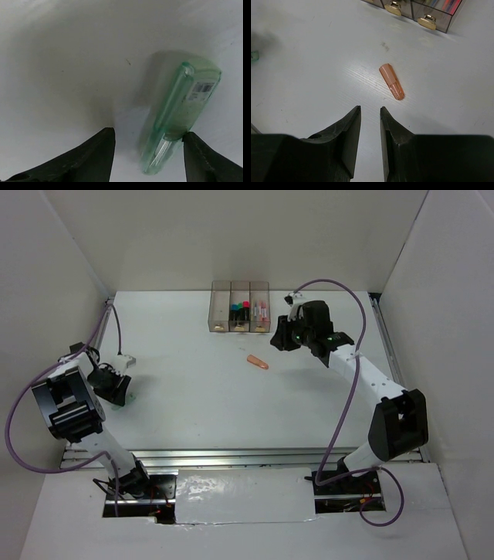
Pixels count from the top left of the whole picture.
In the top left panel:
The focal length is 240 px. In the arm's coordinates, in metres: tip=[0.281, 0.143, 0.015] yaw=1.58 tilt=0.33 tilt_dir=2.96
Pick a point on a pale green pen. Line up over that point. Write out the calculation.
Pale green pen: at (179, 110)
Where the gripper would land: (147, 131)
Gap right in the picture ~ 0.018 m
Gap up in the picture ~ 0.022 m
Picture right, in the arm's axes = (cos(yaw), sin(yaw)) = (cos(1.58), sin(1.58)) = (-0.009, 1.000)
Picture up, in the arm's axes = (-sin(yaw), cos(yaw)) = (-1.000, -0.009)
Move = gap right * picture right + gap up * picture up = 0.018 * (-0.009, 1.000) + 0.022 * (-1.000, -0.009) = (-0.022, 0.018) m
New position = tip + move = (0.281, 0.143) + (-0.022, 0.018) = (0.259, 0.161) m
Distance to move = sqrt((-0.022)**2 + 0.018**2) = 0.028 m
Lined up before moving (within 0.02 m)? 0.028 >= 0.02, so no
